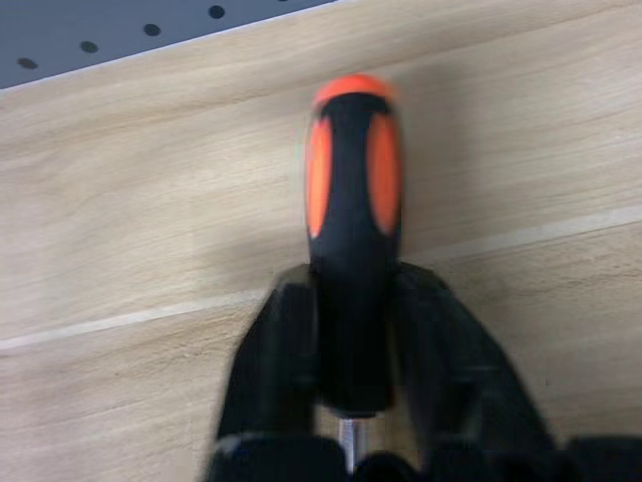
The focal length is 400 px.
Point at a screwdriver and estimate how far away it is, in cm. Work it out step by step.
Location: (350, 231)
Opposite edges: (313, 272), (391, 272)
Span in pixels = 391 - 313 = 78 px
Physical span ≈ 1.9 cm
Distance = focal length · physical span / span in pixels = 400 · 1.9 / 78 = 9.7 cm
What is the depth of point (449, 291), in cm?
8.7
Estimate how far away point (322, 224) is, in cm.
9.5
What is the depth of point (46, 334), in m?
0.127
